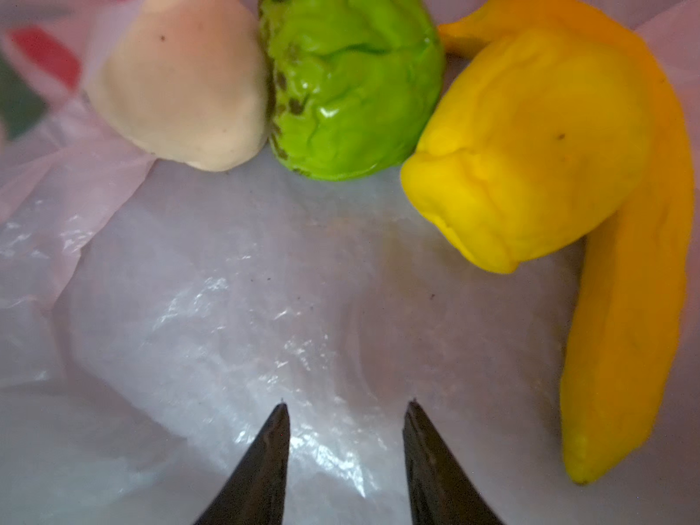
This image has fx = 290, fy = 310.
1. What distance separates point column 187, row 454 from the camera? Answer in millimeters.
139 millimetres.
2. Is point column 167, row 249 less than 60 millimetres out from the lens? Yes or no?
No.
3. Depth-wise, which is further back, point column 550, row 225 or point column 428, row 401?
Point column 428, row 401.
